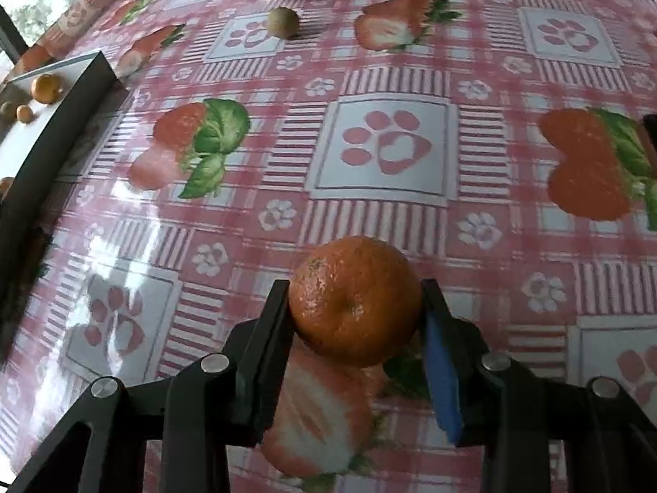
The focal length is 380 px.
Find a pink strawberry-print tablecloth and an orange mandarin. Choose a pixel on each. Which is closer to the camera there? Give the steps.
Pink strawberry-print tablecloth: at (394, 145), depth ≈ 19.6 cm
Orange mandarin: at (355, 299), depth ≈ 9.6 cm
Comparison: 9.6 < 19.6
Closer to the camera: orange mandarin
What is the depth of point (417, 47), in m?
0.241
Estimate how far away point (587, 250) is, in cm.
14.8
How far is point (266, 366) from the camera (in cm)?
7.7
